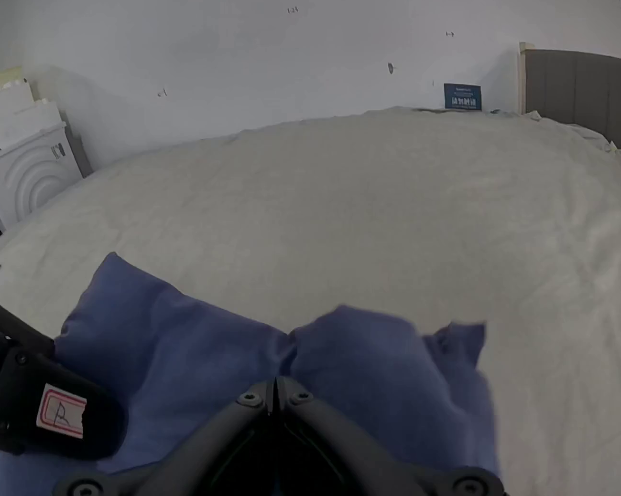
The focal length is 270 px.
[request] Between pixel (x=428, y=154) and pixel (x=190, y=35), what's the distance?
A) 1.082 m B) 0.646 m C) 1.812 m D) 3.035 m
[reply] A)
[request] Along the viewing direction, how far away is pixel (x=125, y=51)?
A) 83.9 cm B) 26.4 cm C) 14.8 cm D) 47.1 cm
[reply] A)
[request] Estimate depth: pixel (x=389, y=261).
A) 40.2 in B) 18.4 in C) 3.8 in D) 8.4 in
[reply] D)
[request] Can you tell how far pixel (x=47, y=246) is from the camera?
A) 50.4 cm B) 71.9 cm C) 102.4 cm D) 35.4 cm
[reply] D)
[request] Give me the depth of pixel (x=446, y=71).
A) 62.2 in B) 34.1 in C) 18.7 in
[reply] B)
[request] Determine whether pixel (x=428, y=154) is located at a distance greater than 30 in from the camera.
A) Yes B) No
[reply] B)
